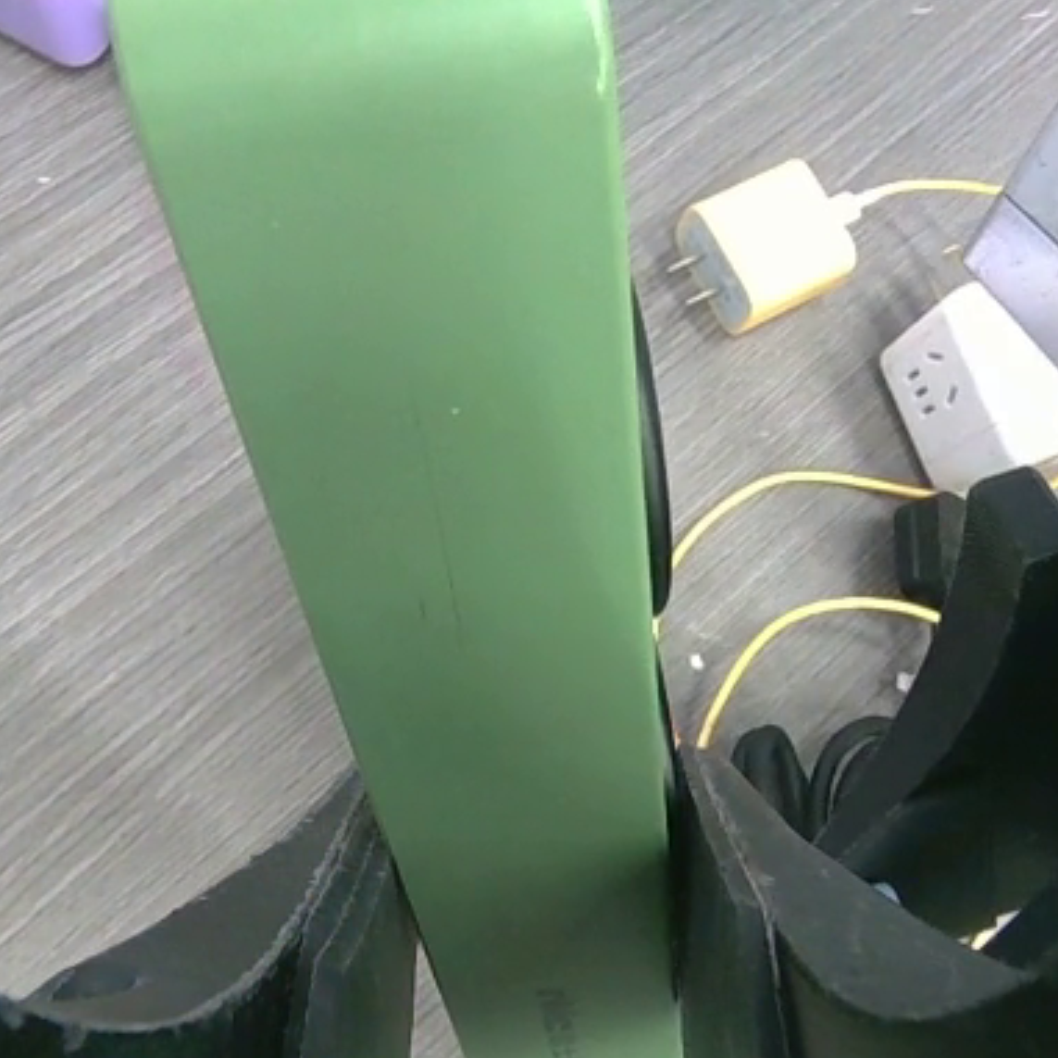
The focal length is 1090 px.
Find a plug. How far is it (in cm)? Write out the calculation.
Location: (765, 245)
Endpoints: (740, 184), (800, 303)
Size in the image = sqrt((800 - 740)^2 + (303 - 184)^2) = 133 px
True size ≈ 4.2 cm
Distance = focal length * true size / size in the image = 1090 * 4.2 / 133 = 34.4 cm
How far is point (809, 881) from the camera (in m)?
0.096
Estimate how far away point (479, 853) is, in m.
0.112
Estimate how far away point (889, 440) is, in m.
0.377
